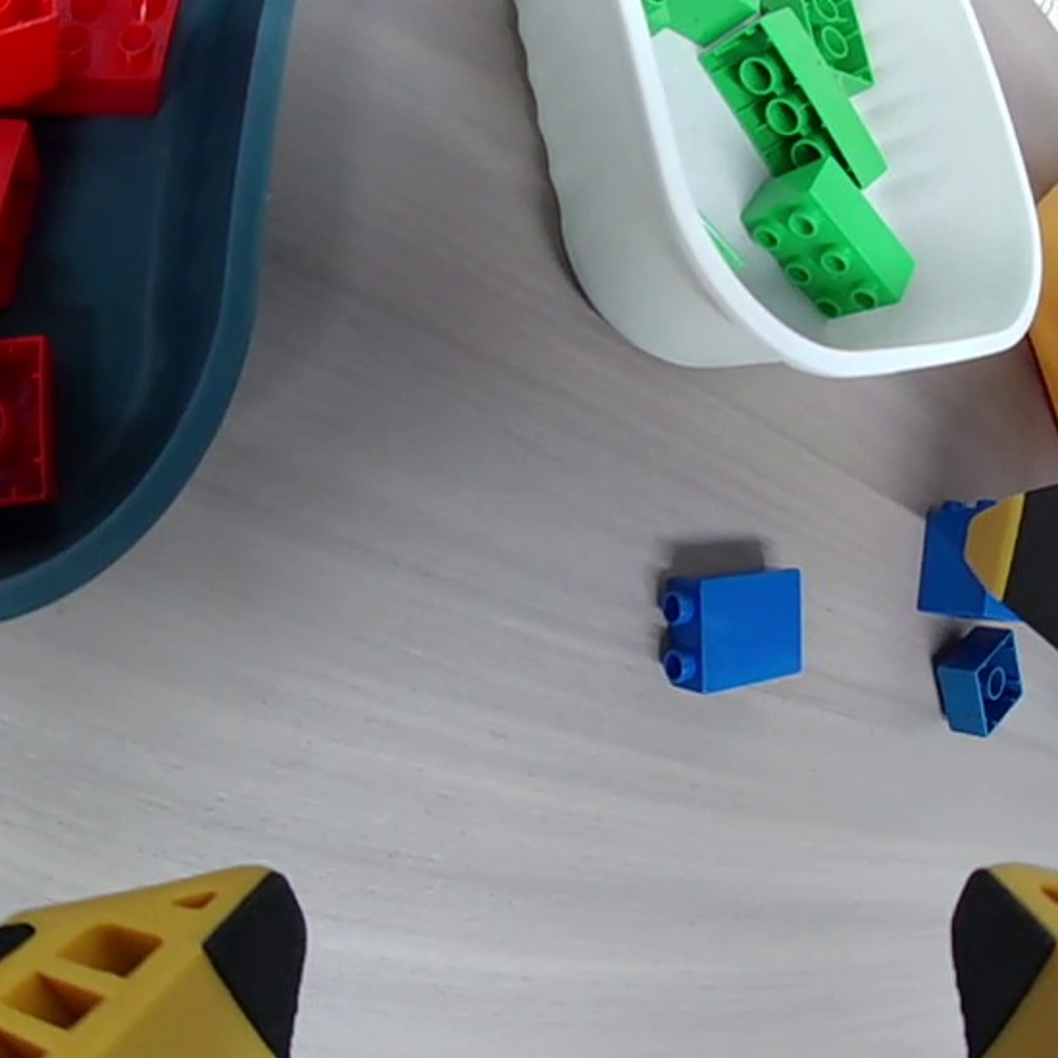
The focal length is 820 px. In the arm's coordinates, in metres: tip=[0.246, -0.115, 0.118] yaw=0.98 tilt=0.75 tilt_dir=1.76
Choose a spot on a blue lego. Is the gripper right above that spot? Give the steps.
Blue lego: at (733, 624)
Spot straight below the gripper: (354, 757)
Error right in the picture ≈ 0.104 m
Error up in the picture ≈ 0.029 m
Picture right, in the arm's axes = (cos(yaw), sin(yaw)) = (cos(0.98), sin(0.98)) = (0.557, 0.830)
Picture up, in the arm's axes = (-sin(yaw), cos(yaw)) = (-0.830, 0.557)
Move = error right × picture right + error up × picture up = 0.104 × (0.557, 0.830) + 0.029 × (-0.830, 0.557) = (0.034, 0.102) m
Target = tip + move = (0.246, -0.115) + (0.034, 0.102) = (0.280, -0.013) m
Length of the move = √(0.034² + 0.102²) = 0.108 m
Lined up (within 0.02 m)? 0.108 ≥ 0.02, so no
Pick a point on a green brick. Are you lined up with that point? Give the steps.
Green brick: at (841, 254)
Spot straight below the gripper: (354, 757)
Error right in the picture ≈ 0.133 m
Error up in the picture ≈ 0.140 m
Picture right, in the arm's axes = (cos(yaw), sin(yaw)) = (cos(0.98), sin(0.98)) = (0.557, 0.830)
Picture up, in the arm's axes = (-sin(yaw), cos(yaw)) = (-0.830, 0.557)
Move = error right × picture right + error up × picture up = 0.133 × (0.557, 0.830) + 0.140 × (-0.830, 0.557) = (-0.042, 0.188) m
Target = tip + move = (0.246, -0.115) + (-0.042, 0.188) = (0.204, 0.073) m
Length of the move = √((-0.042)² + 0.188²) = 0.193 m
Lined up (within 0.02 m)? 0.193 ≥ 0.02, so no
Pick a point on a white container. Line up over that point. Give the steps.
White container: at (649, 149)
Spot straight below the gripper: (354, 757)
Error right in the picture ≈ 0.038 m
Error up in the picture ≈ 0.130 m
Picture right, in the arm's axes = (cos(yaw), sin(yaw)) = (cos(0.98), sin(0.98)) = (0.557, 0.830)
Picture up, in the arm's axes = (-sin(yaw), cos(yaw)) = (-0.830, 0.557)
Move = error right × picture right + error up × picture up = 0.038 × (0.557, 0.830) + 0.130 × (-0.830, 0.557) = (-0.087, 0.104) m
Target = tip + move = (0.246, -0.115) + (-0.087, 0.104) = (0.159, -0.011) m
Length of the move = √((-0.087)² + 0.104²) = 0.136 m
Lined up before the move (within 0.02 m)? 0.136 ≥ 0.02, so no
